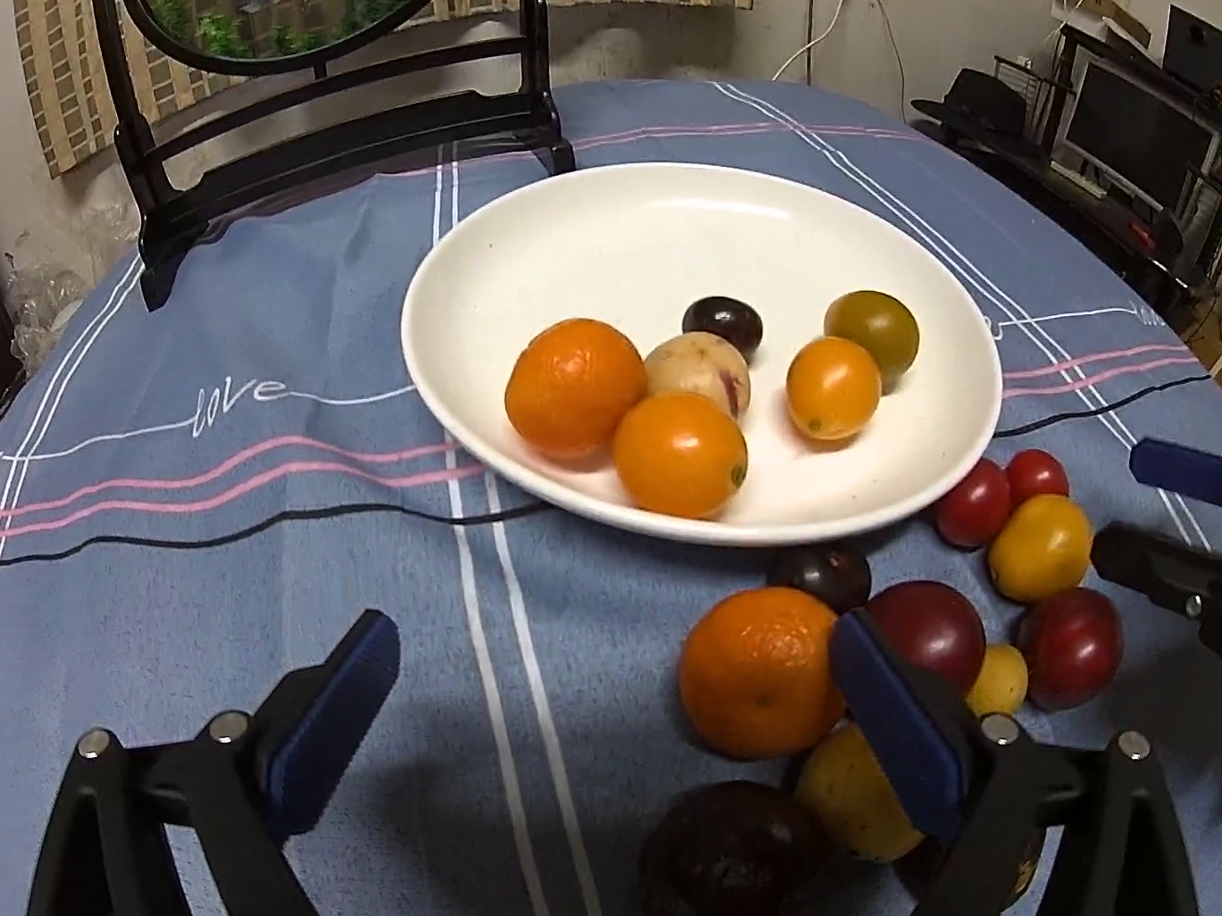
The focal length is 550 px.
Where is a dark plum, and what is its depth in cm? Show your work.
Position in the image: (723, 326)
Edge pixels: (690, 306), (761, 339)
Size in the image = sqrt((761 - 690)^2 + (339 - 306)^2) = 78 px
Physical size: about 3.0 cm
Distance = focal length * physical size / size in the image = 550 * 3.0 / 78 = 21.2 cm
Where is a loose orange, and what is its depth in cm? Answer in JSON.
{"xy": [754, 669], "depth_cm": 11.4}
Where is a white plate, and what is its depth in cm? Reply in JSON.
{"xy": [658, 231], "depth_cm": 28.4}
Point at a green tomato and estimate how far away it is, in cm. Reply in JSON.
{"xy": [870, 330], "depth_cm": 19.1}
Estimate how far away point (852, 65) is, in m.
0.913
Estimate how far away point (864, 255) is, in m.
0.260
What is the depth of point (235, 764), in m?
0.056
